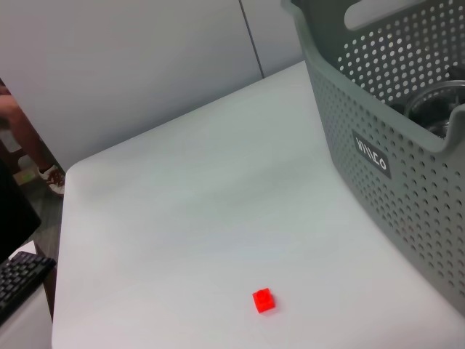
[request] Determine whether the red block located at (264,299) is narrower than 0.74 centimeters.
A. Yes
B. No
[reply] B
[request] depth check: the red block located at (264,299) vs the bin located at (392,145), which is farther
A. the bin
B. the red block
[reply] B
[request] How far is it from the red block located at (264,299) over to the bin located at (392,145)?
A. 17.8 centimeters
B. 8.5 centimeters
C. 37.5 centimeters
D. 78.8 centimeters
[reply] A
